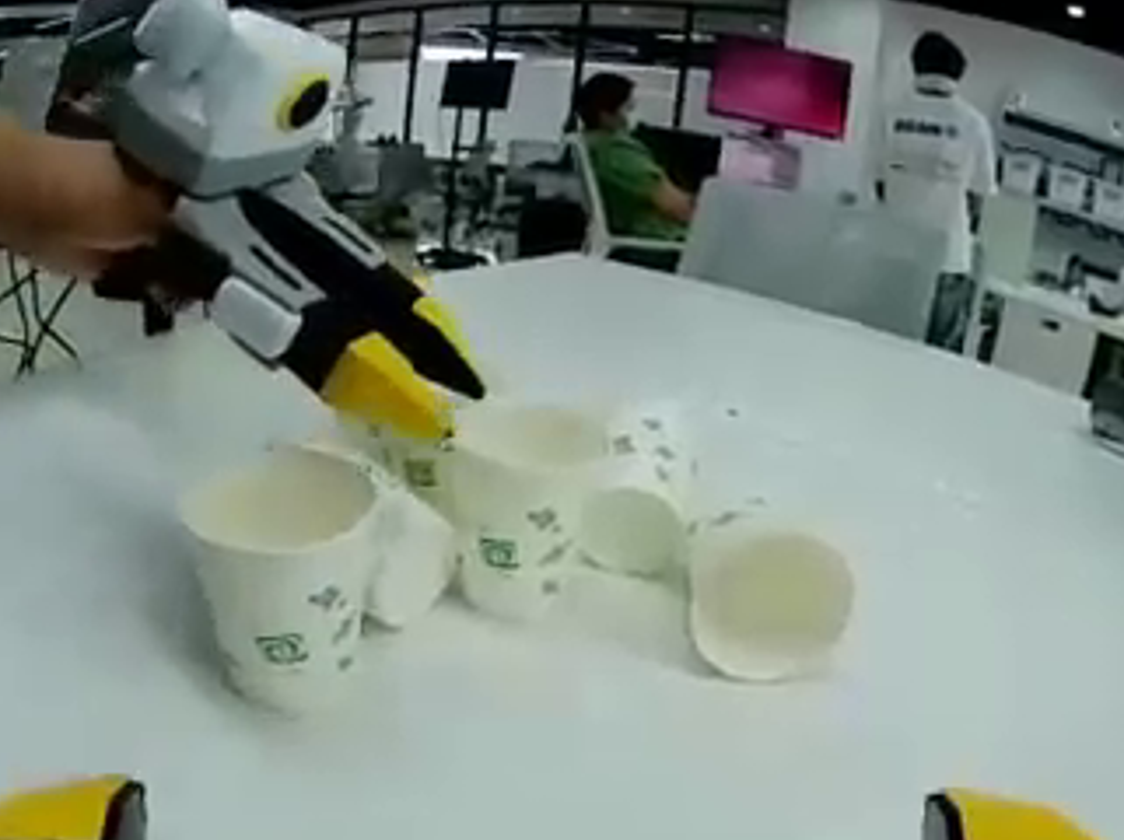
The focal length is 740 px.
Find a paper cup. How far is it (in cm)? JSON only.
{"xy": [639, 512], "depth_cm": 35.3}
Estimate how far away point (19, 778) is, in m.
0.194
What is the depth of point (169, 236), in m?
0.253
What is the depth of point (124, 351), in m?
0.599
